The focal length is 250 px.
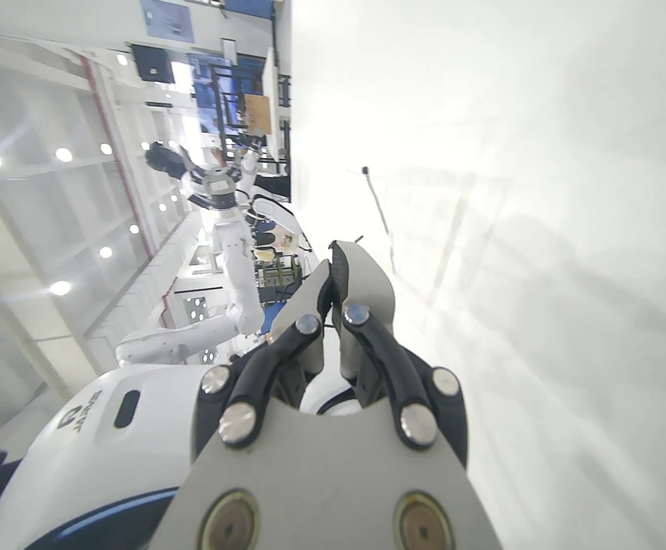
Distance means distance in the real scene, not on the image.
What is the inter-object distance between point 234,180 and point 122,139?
618.3cm

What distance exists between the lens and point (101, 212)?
438.0 cm

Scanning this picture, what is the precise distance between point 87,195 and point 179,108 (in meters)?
2.493

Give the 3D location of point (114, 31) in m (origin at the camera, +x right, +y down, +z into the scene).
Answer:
(-3.518, -3.625, 3.604)

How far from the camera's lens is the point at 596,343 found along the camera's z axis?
9.1 centimetres

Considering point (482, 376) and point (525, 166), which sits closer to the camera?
point (525, 166)

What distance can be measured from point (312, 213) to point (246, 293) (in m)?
0.356

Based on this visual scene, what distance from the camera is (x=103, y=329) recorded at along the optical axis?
4.558 m

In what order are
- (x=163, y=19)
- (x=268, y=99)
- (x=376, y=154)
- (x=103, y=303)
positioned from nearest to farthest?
1. (x=376, y=154)
2. (x=268, y=99)
3. (x=163, y=19)
4. (x=103, y=303)

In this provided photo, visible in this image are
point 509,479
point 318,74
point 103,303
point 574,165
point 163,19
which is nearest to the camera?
point 574,165

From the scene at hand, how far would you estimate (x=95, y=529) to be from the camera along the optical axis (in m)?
0.269

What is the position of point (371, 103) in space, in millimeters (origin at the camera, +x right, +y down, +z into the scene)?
(36, -164, 242)

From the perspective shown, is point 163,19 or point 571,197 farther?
point 163,19

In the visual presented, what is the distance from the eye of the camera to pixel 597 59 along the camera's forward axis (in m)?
0.084

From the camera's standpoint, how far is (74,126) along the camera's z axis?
3979 mm

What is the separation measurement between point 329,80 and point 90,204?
595.7 centimetres

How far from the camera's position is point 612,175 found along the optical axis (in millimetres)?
83

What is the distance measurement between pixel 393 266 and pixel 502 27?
6.46 inches

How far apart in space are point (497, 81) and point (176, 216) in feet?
24.379

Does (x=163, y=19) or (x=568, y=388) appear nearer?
(x=568, y=388)

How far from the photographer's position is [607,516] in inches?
3.51

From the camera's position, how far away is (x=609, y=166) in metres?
0.084

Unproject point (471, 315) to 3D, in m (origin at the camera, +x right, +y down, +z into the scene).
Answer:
(0.083, 0.033, 0.145)
